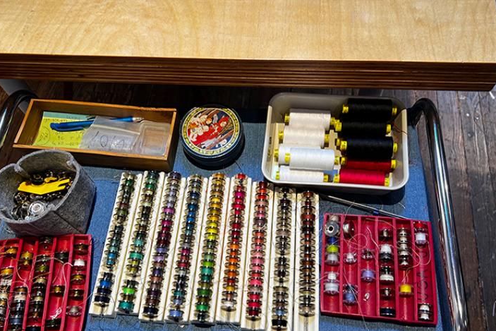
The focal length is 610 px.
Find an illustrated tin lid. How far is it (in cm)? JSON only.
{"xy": [212, 136], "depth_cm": 83.1}
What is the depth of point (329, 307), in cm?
76.1
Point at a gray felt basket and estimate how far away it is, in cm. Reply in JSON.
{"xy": [56, 212], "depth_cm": 74.2}
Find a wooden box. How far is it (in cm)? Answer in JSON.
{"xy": [100, 111], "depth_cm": 85.7}
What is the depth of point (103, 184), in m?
0.849
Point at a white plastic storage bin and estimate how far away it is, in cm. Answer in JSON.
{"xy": [335, 109], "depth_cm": 83.9}
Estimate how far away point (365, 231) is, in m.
0.790
